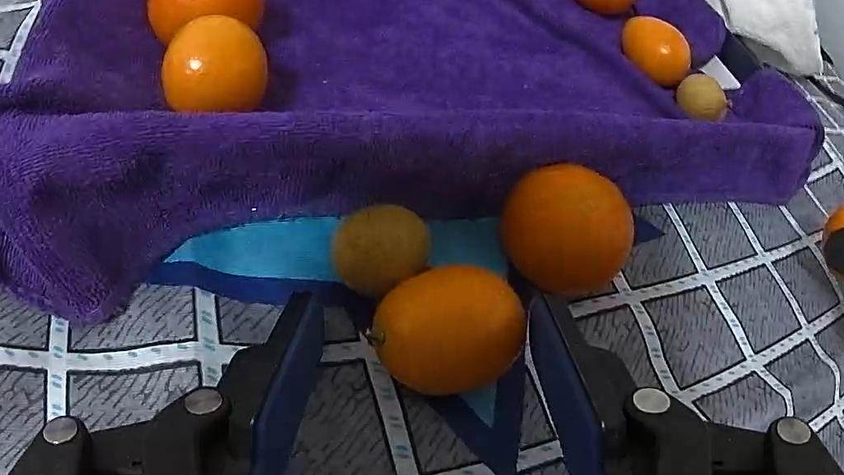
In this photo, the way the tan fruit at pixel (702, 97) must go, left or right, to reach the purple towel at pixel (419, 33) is left.
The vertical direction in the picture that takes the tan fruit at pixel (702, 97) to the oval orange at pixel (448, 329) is down.
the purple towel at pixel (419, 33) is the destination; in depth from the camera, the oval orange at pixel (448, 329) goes farther
